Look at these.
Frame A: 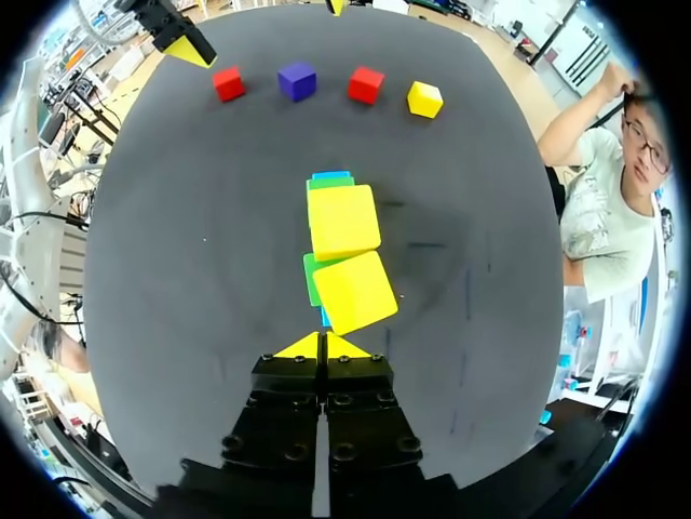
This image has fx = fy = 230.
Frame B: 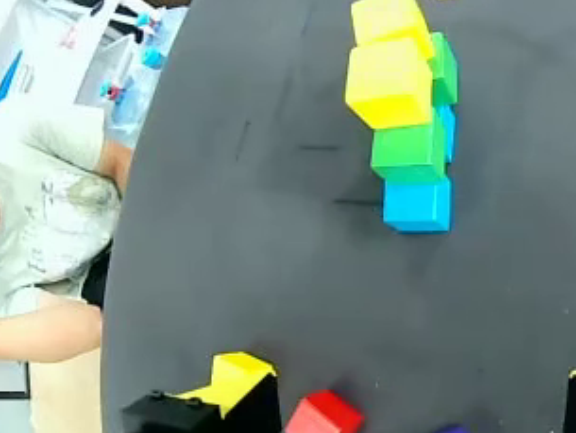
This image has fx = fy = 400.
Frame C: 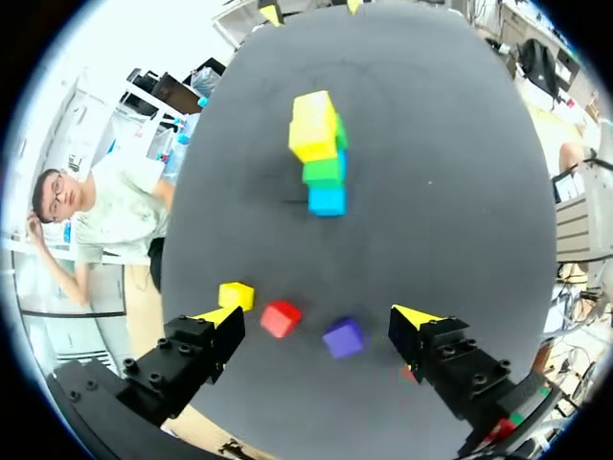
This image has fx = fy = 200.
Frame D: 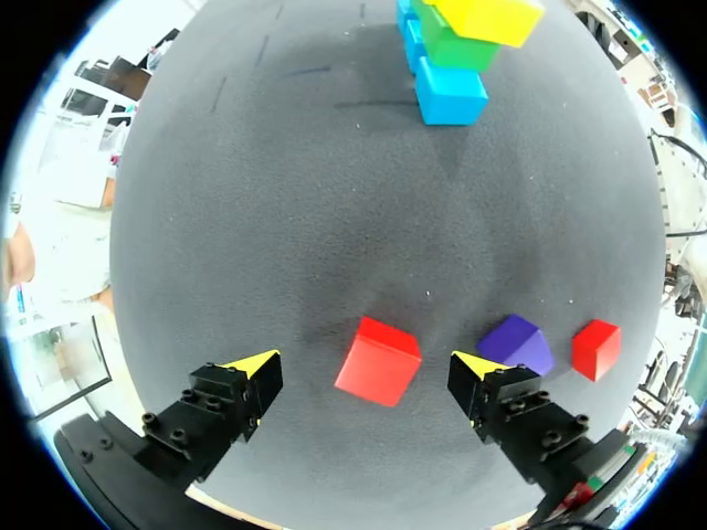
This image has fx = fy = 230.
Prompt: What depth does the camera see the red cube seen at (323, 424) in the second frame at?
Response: 20.4 centimeters

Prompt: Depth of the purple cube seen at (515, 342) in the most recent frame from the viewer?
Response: 9.3 centimeters

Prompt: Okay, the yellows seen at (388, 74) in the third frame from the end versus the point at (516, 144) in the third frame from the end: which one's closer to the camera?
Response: the yellows seen at (388, 74) in the third frame from the end

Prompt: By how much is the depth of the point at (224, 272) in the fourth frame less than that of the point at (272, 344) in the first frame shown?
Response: 4.4 centimeters

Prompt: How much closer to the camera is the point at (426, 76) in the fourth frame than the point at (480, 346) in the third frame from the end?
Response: 10.8 centimeters

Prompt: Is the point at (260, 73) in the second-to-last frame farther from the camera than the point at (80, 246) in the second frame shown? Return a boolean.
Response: false

